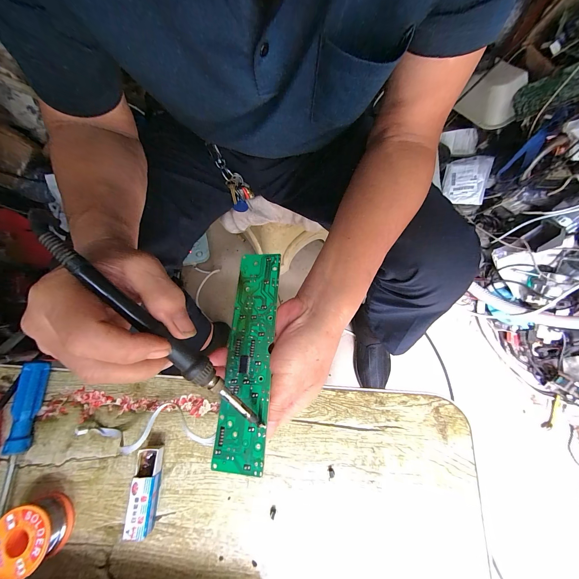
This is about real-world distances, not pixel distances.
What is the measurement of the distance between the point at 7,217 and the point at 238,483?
3.021ft

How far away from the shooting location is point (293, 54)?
23.1cm

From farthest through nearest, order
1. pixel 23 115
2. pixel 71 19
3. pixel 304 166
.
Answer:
pixel 23 115 → pixel 304 166 → pixel 71 19

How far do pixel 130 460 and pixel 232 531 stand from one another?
127mm

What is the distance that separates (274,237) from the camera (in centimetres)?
70.2

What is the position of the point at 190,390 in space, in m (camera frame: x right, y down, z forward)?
(-0.113, 0.116, 0.289)

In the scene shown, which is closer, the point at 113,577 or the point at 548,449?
the point at 113,577

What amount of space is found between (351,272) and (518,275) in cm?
83.7

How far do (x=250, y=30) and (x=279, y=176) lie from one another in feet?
0.822

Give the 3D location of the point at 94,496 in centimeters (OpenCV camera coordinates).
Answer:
(-19.9, 21.2, 25.7)

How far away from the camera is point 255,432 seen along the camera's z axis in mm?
219

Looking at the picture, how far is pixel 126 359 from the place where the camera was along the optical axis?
0.155 meters

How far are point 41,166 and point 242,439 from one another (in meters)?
0.914

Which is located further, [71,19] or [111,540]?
[111,540]

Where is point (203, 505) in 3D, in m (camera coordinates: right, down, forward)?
(-0.087, 0.219, 0.255)

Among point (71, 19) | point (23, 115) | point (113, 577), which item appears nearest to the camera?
point (71, 19)

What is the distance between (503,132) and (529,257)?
0.400m

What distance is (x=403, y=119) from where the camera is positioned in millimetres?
268

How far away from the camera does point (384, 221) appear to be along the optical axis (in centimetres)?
26.8

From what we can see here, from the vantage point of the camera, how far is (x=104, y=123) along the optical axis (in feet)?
0.996

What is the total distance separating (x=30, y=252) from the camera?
28.69 inches

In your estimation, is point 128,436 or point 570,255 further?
point 570,255

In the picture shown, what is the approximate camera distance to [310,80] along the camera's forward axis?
0.813 feet
